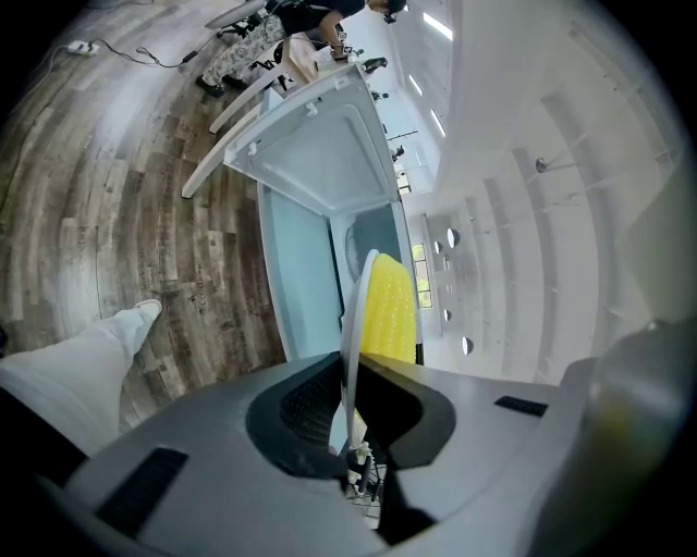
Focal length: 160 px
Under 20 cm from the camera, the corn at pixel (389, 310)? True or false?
True.
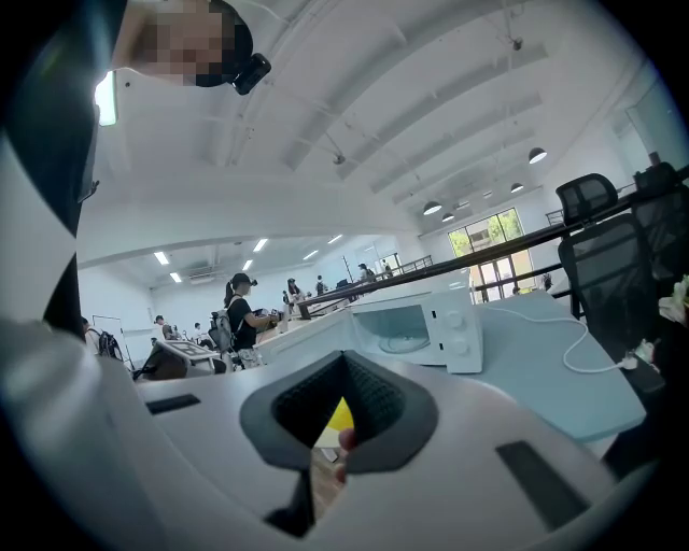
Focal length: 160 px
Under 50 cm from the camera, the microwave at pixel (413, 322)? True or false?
False.
